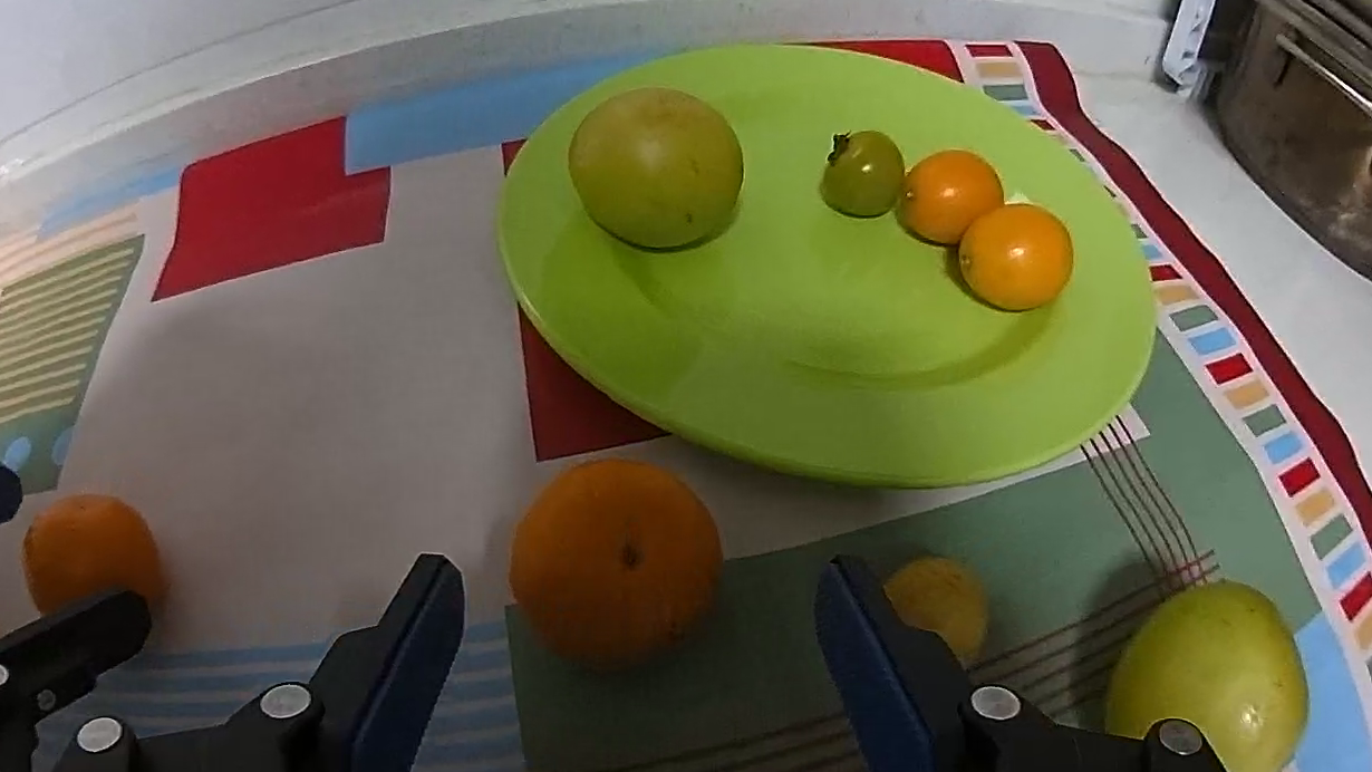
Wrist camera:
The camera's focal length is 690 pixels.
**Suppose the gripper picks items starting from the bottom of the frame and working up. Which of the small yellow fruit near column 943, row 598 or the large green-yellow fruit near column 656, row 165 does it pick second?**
the large green-yellow fruit

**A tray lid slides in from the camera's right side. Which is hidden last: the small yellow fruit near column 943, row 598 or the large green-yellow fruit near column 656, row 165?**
the large green-yellow fruit

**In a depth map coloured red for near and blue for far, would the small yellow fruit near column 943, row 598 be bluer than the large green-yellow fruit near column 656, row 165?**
no

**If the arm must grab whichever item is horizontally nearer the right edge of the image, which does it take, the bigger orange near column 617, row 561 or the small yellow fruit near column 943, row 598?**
the small yellow fruit

